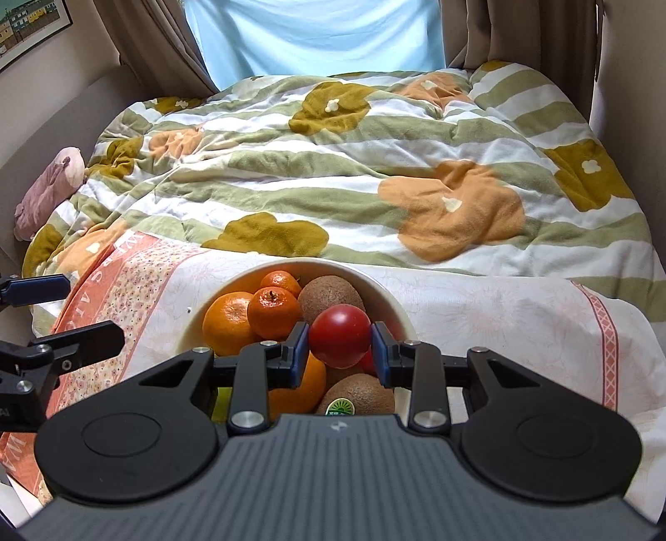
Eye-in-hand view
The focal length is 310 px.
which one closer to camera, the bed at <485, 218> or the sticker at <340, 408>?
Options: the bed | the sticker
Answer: the sticker
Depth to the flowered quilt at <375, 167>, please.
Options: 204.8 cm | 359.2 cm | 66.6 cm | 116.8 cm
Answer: 66.6 cm
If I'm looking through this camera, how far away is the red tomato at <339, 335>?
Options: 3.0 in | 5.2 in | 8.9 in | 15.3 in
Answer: 5.2 in
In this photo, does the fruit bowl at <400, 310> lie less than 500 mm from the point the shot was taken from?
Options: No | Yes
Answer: Yes
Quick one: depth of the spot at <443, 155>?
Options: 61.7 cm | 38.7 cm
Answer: 61.7 cm
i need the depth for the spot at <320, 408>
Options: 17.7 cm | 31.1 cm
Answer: 17.7 cm
